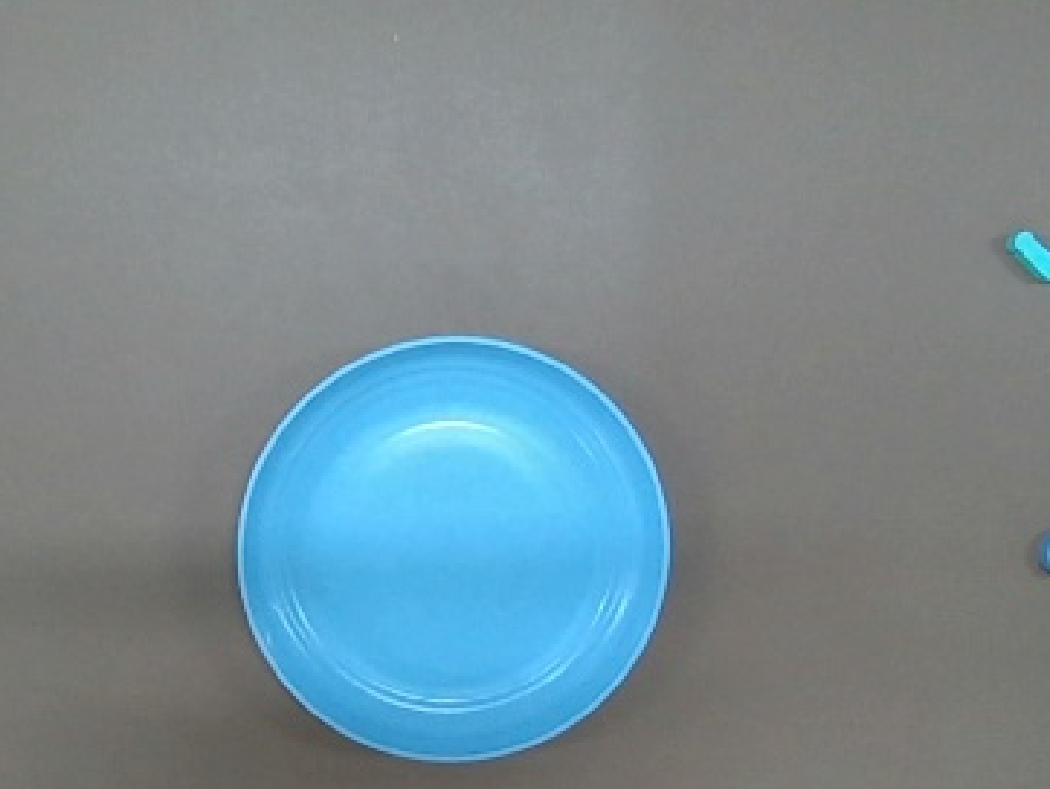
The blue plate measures 19.6 centimeters across.
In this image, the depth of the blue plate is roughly 53.2 centimeters.
